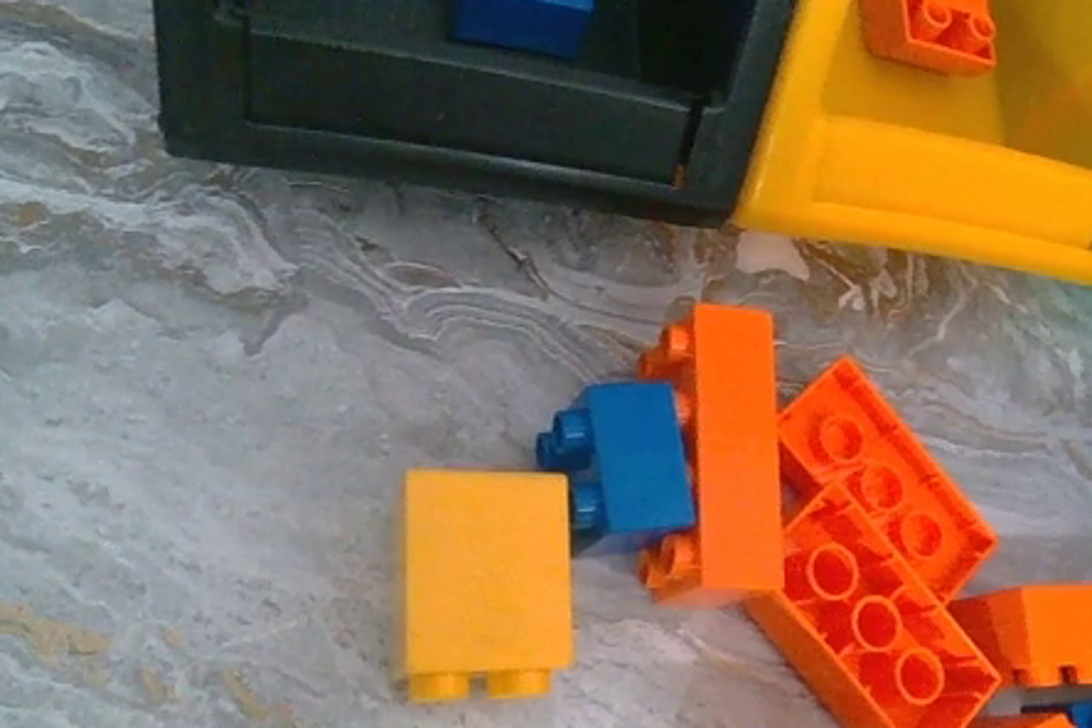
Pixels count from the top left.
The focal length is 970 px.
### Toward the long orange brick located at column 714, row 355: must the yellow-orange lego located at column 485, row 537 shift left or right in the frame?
right

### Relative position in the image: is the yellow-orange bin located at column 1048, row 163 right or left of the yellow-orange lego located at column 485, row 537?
right

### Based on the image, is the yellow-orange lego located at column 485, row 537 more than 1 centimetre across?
Yes

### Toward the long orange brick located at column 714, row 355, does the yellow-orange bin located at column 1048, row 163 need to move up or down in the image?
down

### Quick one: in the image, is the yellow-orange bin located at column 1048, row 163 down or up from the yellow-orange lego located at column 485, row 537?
up

